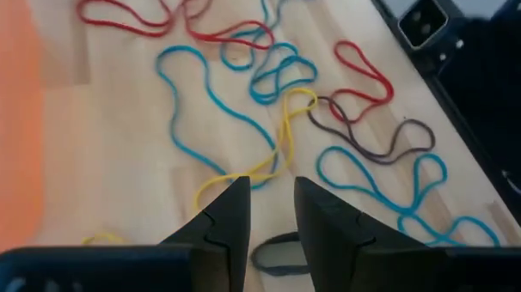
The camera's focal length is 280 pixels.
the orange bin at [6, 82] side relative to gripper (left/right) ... left
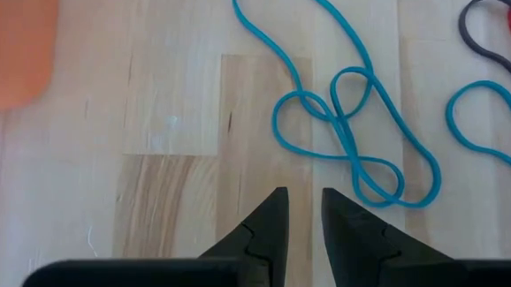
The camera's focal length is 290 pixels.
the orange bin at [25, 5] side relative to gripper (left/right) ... left
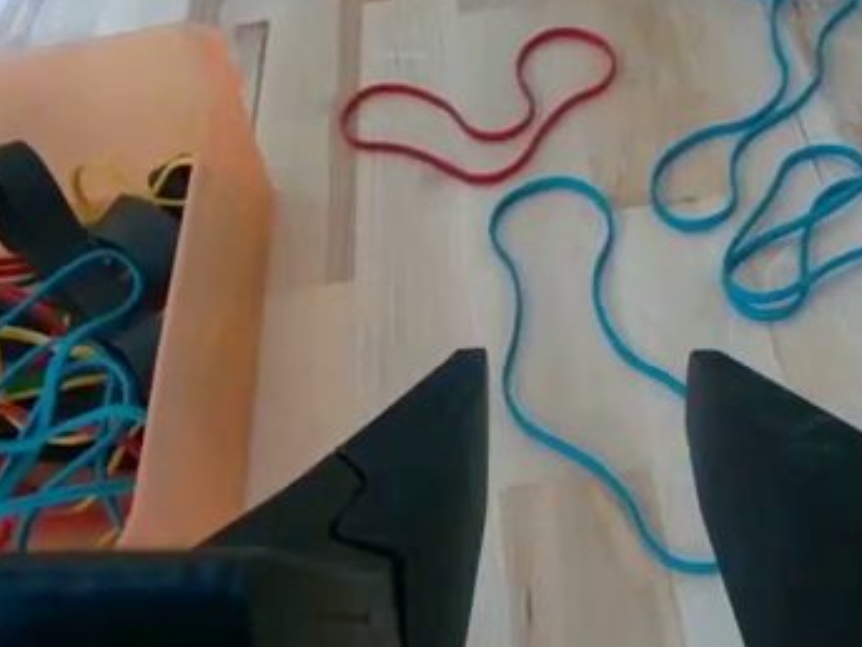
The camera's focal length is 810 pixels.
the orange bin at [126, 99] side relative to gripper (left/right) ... left
